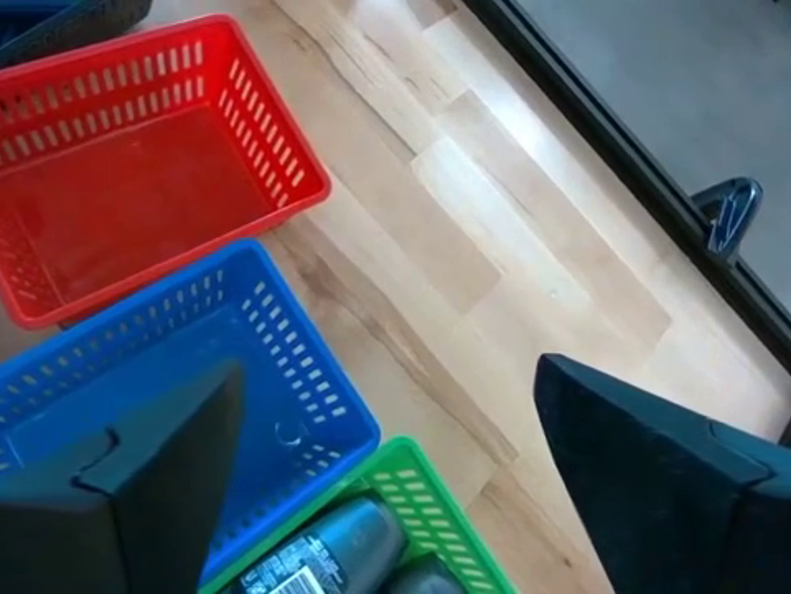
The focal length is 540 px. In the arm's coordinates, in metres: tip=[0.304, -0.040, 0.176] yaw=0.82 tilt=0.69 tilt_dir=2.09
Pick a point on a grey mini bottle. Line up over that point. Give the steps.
Grey mini bottle: at (340, 553)
Spot straight below the gripper: (289, 432)
Gap right in the picture ≈ 0.013 m
Gap up in the picture ≈ -0.049 m
Picture right, in the arm's axes = (cos(yaw), sin(yaw)) = (cos(0.82), sin(0.82)) = (0.682, 0.731)
Picture up, in the arm's axes = (-sin(yaw), cos(yaw)) = (-0.731, 0.682)
Move = gap right * picture right + gap up * picture up = 0.013 * (0.682, 0.731) + (-0.049) * (-0.731, 0.682) = (0.045, -0.024) m
New position = tip + move = (0.304, -0.040) + (0.045, -0.024) = (0.349, -0.064) m
Length of the move = sqrt(0.045^2 + (-0.024)^2) = 0.051 m
Lined up to begin with (within 0.02 m)? 0.051 >= 0.02, so no
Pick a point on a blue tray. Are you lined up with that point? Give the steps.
Blue tray: at (124, 367)
Spot straight below the gripper: (289, 432)
Gap right in the picture ≈ -0.085 m
Gap up in the picture ≈ 0.030 m
Picture right, in the arm's axes = (cos(yaw), sin(yaw)) = (cos(0.82), sin(0.82)) = (0.682, 0.731)
Picture up, in the arm's axes = (-sin(yaw), cos(yaw)) = (-0.731, 0.682)
Move = gap right * picture right + gap up * picture up = -0.085 * (0.682, 0.731) + 0.030 * (-0.731, 0.682) = (-0.080, -0.042) m
New position = tip + move = (0.304, -0.040) + (-0.080, -0.042) = (0.224, -0.082) m
Length of the move = sqrt((-0.080)^2 + (-0.042)^2) = 0.090 m
Lined up (within 0.02 m)? 0.090 >= 0.02, so no
